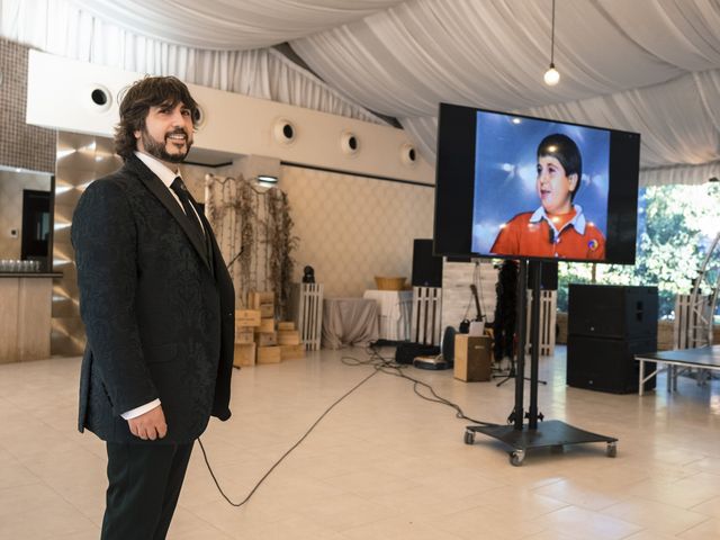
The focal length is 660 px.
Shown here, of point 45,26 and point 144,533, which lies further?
point 45,26

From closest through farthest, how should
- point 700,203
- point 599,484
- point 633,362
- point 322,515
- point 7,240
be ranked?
point 322,515 → point 599,484 → point 633,362 → point 7,240 → point 700,203

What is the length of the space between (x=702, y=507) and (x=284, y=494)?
2.14 meters

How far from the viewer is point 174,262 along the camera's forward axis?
1.71 metres

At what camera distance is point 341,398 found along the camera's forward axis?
6.02 metres

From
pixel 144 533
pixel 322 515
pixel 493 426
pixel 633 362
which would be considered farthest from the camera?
pixel 633 362

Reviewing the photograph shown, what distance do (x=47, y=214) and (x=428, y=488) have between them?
6822 mm

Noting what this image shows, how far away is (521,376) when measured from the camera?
14.4ft

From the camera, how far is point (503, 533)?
9.66 ft

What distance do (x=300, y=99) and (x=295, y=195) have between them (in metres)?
1.50

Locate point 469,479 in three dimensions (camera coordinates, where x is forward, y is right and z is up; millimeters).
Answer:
(3744, 621, -1189)

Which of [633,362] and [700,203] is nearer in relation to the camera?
[633,362]

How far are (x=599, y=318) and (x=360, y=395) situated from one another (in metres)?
2.66

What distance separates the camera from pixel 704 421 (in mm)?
5520

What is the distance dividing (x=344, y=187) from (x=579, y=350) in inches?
197

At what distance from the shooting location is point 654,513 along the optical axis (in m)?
3.26

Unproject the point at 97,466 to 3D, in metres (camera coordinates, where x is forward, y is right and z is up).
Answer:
(3.78, -1.50, -1.12)

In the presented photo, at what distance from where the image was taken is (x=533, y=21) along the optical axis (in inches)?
289

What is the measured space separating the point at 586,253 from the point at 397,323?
19.7ft

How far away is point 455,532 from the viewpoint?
9.64 ft

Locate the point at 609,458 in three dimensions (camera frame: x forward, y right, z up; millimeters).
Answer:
(4285, 1616, -1222)

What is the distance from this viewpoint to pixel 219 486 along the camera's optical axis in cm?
348

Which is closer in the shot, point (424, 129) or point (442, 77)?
point (442, 77)
